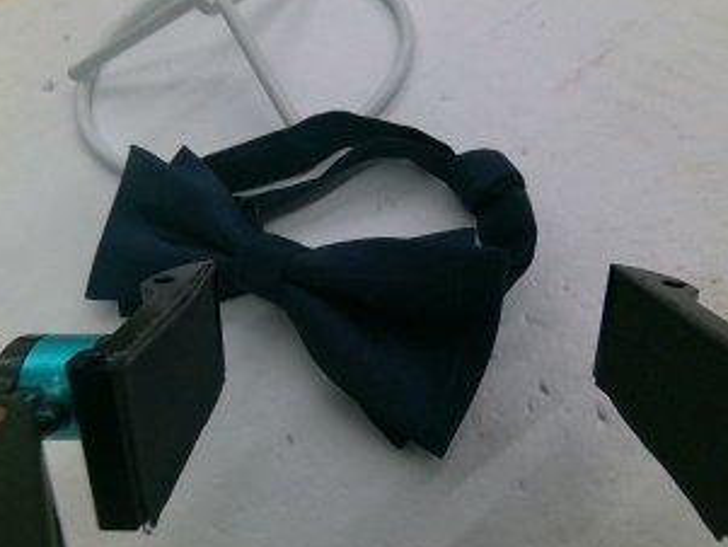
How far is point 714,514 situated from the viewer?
0.234 feet

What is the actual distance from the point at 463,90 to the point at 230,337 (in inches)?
4.61

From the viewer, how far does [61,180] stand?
19.1cm

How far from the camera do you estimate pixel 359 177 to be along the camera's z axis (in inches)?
6.81

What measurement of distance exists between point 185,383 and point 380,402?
5.4cm

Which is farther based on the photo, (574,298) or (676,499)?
(574,298)

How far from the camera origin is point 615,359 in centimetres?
9.6

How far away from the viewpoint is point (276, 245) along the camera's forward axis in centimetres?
13.7

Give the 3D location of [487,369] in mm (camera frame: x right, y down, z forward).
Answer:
(32, 24, 135)

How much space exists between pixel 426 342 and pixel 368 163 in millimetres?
74

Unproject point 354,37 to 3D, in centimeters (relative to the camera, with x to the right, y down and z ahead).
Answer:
(-0.4, -9.5, 21.0)

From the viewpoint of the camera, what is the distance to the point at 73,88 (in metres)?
0.219

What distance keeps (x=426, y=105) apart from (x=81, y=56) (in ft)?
0.520

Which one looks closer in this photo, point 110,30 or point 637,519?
point 637,519

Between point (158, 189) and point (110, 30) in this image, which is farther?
point (110, 30)

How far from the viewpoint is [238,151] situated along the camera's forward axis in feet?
0.533

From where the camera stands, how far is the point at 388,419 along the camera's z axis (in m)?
0.123

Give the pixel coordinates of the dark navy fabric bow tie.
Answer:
[330,294]
